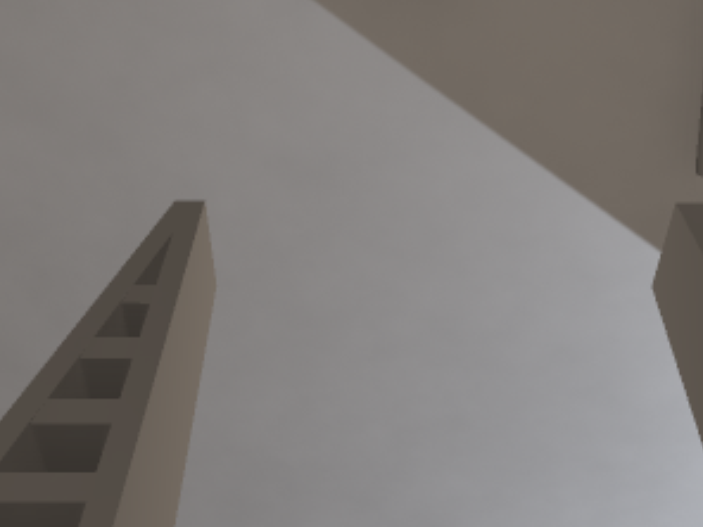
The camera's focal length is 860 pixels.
Give me the depth of the spot at pixel (283,32).
A: 31.9 centimetres
B: 62.1 centimetres
C: 8.4 centimetres
D: 16.4 centimetres
Answer: A
Which has the larger distance to the camera, the spot at pixel (499,117) or the spot at pixel (385,250)?
A: the spot at pixel (385,250)
B: the spot at pixel (499,117)
Answer: A
camera to the spot at pixel (271,418) longer than camera to the spot at pixel (431,214)?
A: No
B: Yes
Answer: B
